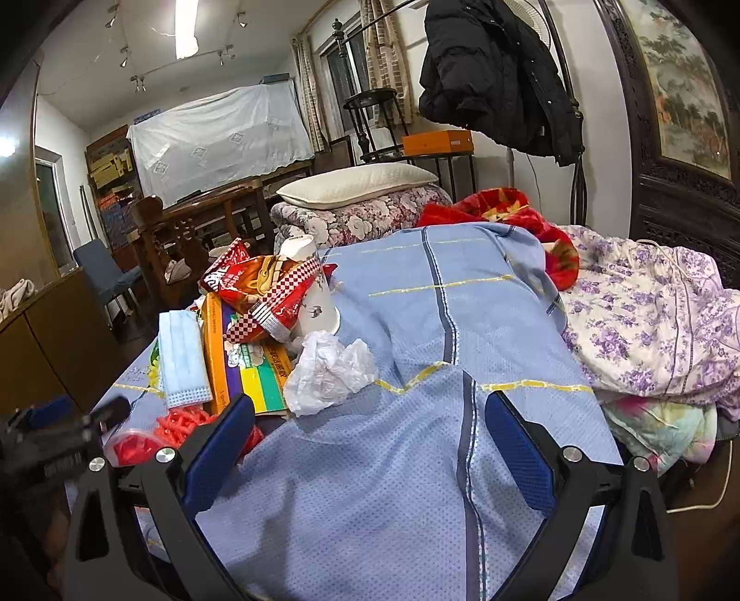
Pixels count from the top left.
The paper cup @ 319,304 has a depth from the camera of twenty-three centimetres.
Comparing the pillow @ 356,184 with the mask @ 183,356, the object at greater depth is the pillow.
Relative to the cover @ 416,462, the orange box @ 244,364 is further back by four centimetres.
